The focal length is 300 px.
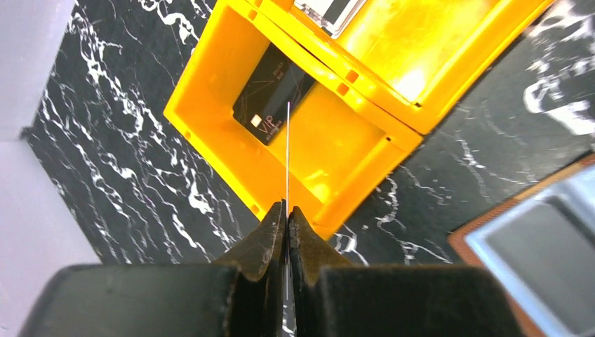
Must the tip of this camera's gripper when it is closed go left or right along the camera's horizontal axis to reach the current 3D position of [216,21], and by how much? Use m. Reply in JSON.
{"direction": "left", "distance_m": 0.056}

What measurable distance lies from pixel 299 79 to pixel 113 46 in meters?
0.293

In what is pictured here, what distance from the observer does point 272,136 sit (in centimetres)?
31.0

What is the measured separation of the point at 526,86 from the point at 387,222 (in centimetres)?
14.5

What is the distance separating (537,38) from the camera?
0.671 feet

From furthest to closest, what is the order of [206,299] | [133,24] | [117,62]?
[117,62]
[133,24]
[206,299]

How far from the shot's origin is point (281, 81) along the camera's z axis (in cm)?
29.5

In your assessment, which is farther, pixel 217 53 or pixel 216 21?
pixel 217 53

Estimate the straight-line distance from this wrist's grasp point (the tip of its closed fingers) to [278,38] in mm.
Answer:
120

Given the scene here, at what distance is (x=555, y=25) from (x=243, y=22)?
0.222 meters

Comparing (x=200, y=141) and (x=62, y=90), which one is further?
(x=62, y=90)

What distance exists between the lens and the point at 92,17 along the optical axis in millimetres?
421

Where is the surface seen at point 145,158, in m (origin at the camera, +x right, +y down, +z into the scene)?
(-0.200, -0.018, 0.412)

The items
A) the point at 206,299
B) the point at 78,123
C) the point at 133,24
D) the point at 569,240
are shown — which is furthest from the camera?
the point at 78,123

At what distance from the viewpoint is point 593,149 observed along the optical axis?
20.0 cm

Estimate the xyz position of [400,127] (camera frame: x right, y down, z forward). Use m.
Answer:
(0.073, -0.030, 0.205)

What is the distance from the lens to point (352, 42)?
258 millimetres

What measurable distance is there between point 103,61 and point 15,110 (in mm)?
250

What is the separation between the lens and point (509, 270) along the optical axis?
222 millimetres

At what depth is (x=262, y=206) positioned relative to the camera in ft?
0.807

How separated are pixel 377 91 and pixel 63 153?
1.802 ft

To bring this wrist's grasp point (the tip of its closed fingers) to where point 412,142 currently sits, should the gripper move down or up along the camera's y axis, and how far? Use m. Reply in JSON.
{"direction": "up", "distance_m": 0.038}

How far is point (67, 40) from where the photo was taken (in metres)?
0.457

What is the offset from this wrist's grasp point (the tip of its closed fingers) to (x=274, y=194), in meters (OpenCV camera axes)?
(-0.013, 0.002, 0.120)

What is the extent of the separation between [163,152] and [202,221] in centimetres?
10.4

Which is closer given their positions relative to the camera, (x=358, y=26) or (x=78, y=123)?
(x=358, y=26)

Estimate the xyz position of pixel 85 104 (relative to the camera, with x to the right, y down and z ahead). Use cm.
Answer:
(-31.6, -10.2, 46.1)
